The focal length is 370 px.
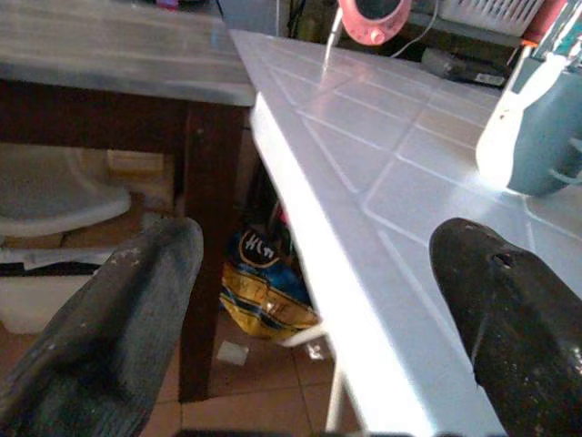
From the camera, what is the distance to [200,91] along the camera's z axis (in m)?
0.380

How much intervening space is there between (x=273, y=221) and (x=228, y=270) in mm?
155

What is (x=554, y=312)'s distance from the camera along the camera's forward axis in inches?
2.41

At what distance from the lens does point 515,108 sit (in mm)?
277

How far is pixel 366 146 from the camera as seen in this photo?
310mm

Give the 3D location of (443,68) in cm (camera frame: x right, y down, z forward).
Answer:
(26.1, -26.1, 64.6)

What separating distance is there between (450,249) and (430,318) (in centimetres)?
8.7

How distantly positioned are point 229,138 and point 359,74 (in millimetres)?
228

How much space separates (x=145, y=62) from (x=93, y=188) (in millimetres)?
534

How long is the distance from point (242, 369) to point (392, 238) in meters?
0.740

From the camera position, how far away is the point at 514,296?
0.220 ft

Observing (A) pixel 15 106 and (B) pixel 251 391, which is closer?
(A) pixel 15 106

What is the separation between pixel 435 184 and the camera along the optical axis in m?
0.284

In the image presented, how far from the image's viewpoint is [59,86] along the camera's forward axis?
34.5cm

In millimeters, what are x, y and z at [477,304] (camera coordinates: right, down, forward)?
(39, 18, 78)

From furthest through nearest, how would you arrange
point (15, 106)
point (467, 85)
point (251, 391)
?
point (251, 391), point (467, 85), point (15, 106)

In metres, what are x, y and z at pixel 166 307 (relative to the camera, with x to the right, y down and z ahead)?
(-0.026, 0.018, 0.076)

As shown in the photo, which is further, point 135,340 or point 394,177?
point 394,177

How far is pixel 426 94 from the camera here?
0.517 meters

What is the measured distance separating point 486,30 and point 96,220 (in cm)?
104.0

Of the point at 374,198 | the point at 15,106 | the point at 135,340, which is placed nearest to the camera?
the point at 135,340

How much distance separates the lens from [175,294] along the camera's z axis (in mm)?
82

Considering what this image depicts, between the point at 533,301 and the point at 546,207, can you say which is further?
the point at 546,207
